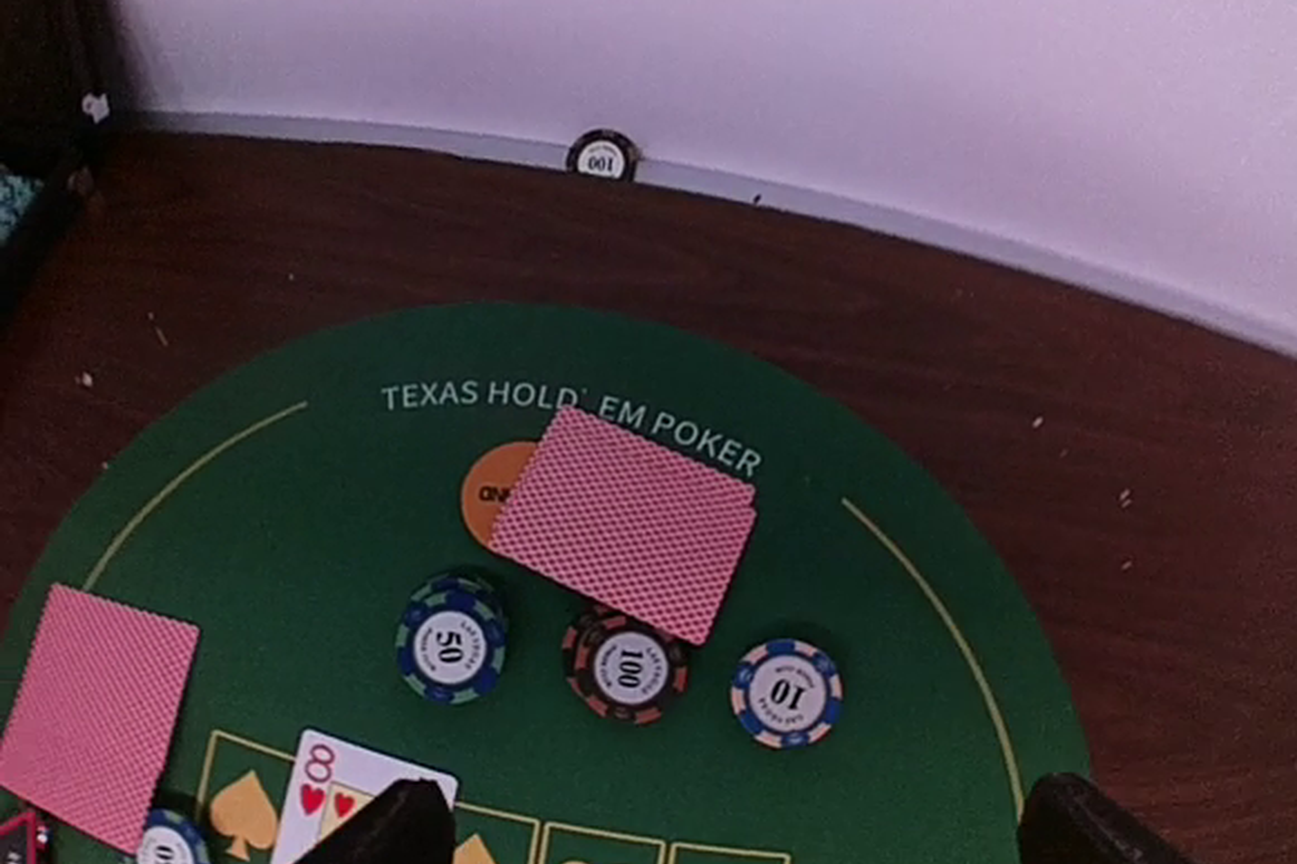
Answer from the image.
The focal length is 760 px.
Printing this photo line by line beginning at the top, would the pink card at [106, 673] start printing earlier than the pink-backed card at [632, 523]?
no
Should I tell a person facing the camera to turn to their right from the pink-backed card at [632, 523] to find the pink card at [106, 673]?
yes
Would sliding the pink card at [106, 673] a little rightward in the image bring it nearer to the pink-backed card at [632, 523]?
yes
